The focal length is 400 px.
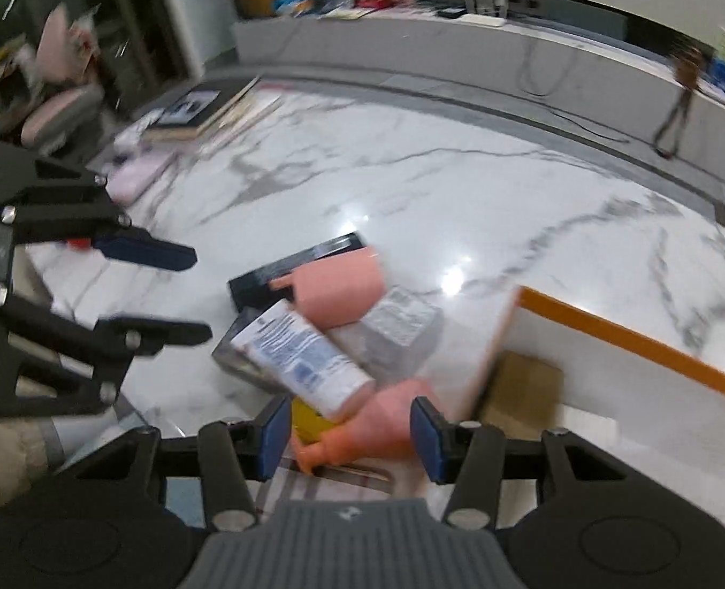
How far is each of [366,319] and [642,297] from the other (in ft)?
0.923

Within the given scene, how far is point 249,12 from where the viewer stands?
1.928 m

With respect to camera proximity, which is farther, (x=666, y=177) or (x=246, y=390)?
(x=666, y=177)

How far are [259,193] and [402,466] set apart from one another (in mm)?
382

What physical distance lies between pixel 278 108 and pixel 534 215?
1.656 feet

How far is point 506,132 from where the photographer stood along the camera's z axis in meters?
1.308

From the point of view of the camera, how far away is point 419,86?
1.615m

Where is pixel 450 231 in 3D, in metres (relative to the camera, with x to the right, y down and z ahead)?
(0.092, -0.066, 0.412)

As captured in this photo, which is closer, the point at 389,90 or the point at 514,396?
the point at 514,396

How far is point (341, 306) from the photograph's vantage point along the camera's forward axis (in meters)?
0.319

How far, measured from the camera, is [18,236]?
111mm

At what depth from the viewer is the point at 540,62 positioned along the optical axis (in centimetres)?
129.9

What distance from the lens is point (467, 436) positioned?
0.097 meters

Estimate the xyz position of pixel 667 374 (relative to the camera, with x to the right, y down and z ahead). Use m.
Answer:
(0.181, 0.045, 0.183)

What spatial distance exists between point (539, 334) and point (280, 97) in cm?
66.2

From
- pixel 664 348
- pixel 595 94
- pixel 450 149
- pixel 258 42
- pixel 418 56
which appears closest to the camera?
pixel 664 348

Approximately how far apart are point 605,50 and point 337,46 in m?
1.308

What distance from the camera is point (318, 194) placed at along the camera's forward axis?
47.9 cm

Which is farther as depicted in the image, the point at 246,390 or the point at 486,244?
the point at 486,244

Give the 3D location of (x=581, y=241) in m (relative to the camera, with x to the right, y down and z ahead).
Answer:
(0.237, -0.059, 0.386)

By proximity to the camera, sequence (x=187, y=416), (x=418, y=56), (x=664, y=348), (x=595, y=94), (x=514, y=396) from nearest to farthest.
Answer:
(x=664, y=348)
(x=514, y=396)
(x=187, y=416)
(x=595, y=94)
(x=418, y=56)

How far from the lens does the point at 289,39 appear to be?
1.928m

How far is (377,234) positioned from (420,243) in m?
0.047
